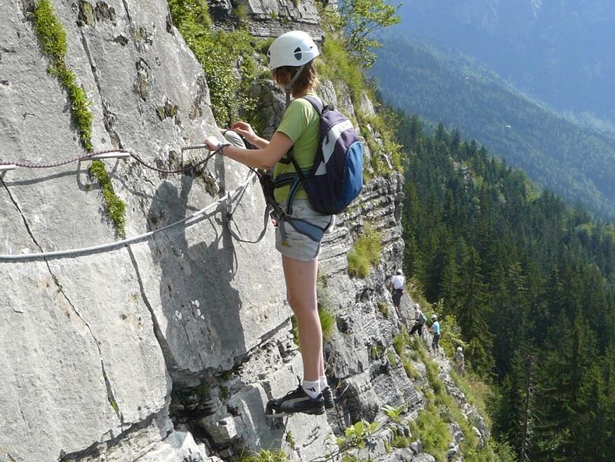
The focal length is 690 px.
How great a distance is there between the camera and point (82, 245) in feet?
16.3

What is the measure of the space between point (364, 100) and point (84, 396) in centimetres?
1337

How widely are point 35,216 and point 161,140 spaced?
5.53 feet

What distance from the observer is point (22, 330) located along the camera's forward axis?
4362 mm

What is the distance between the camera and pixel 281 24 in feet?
44.0

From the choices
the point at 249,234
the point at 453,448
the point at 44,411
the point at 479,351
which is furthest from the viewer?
the point at 479,351

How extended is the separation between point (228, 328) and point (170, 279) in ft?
2.67

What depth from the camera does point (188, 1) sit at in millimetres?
9949

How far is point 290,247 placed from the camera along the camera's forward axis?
6042 millimetres

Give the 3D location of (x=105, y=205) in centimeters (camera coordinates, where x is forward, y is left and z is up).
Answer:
(529, 154, 19)

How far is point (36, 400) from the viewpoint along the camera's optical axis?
4.35 metres

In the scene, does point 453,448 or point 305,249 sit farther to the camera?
point 453,448

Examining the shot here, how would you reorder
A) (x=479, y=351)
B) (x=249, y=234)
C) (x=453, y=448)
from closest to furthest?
(x=249, y=234) → (x=453, y=448) → (x=479, y=351)

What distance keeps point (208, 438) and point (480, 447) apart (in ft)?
56.6

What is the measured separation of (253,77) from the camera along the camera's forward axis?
37.0ft

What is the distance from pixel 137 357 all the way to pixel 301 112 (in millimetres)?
2298

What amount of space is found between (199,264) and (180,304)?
1.52 ft

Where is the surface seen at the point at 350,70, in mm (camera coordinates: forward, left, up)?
(16138, -1017, 3768)

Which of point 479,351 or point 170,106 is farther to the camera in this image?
point 479,351

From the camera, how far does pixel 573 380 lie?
56.8m

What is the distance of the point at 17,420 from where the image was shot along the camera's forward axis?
4226mm

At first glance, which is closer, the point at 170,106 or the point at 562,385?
the point at 170,106

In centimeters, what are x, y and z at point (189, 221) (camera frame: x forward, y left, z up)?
(608, 104, 9)
